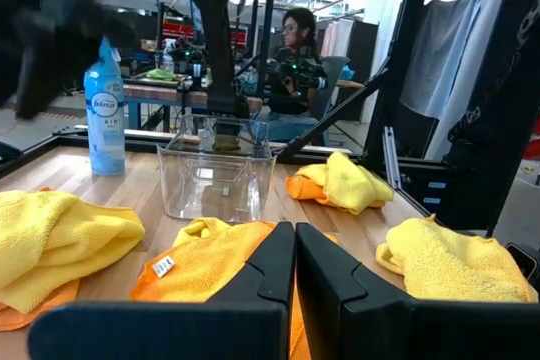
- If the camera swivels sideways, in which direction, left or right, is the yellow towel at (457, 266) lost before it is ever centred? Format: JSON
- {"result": "left"}
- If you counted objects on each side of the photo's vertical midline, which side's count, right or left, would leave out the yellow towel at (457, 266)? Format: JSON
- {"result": "left"}
